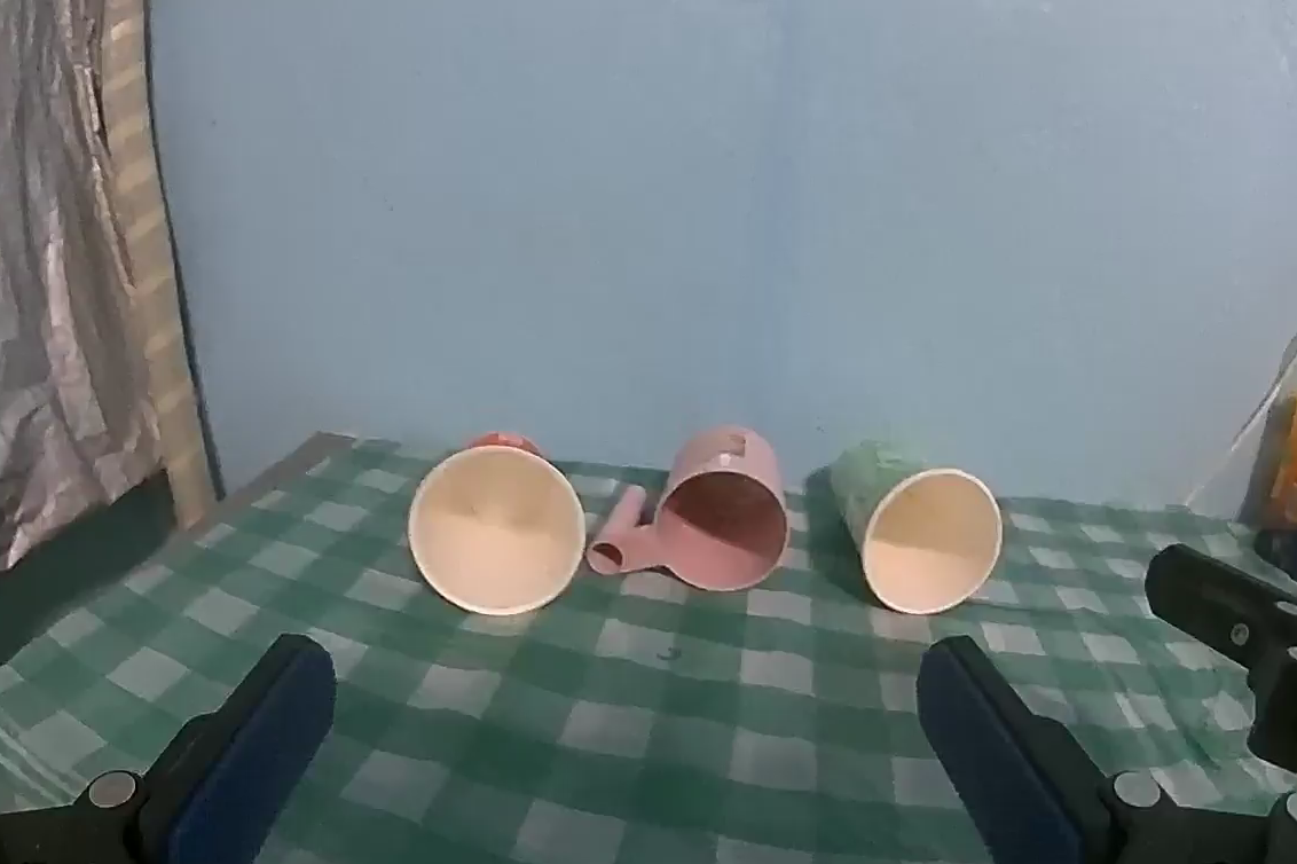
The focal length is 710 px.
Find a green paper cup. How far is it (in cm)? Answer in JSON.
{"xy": [928, 527], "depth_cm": 41.2}
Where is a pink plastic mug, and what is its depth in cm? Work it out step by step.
Position in the image: (718, 532)
Endpoints: (683, 580), (706, 431)
Apparent size = √((706 - 683)² + (580 - 431)²) = 151 px
True size ≈ 8.9 cm
Distance from the camera = focal length × true size / apparent size = 710 × 8.9 / 151 = 41.8 cm
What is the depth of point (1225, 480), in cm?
49.0
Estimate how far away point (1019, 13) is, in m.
0.396
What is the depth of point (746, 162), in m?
0.466
